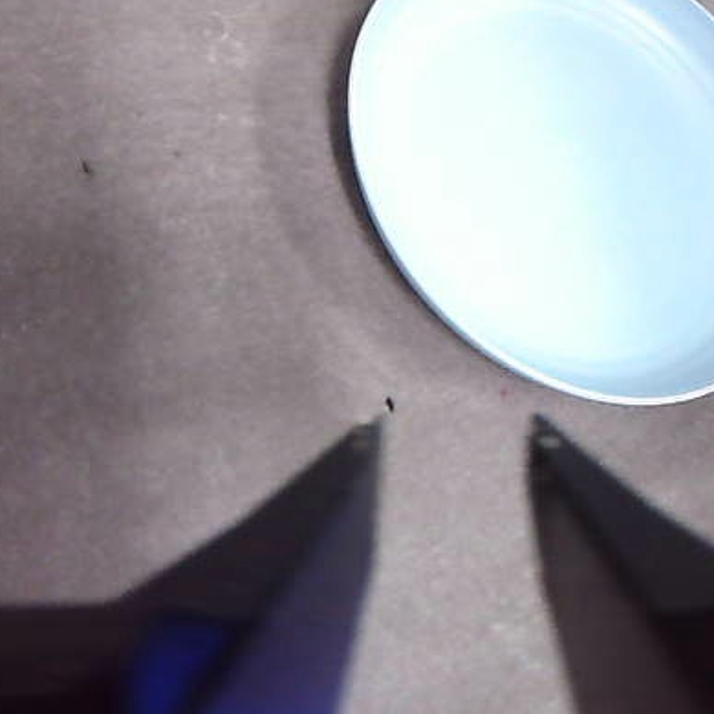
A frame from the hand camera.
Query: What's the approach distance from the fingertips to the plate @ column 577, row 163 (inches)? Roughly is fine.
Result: 9
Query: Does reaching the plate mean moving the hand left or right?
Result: right
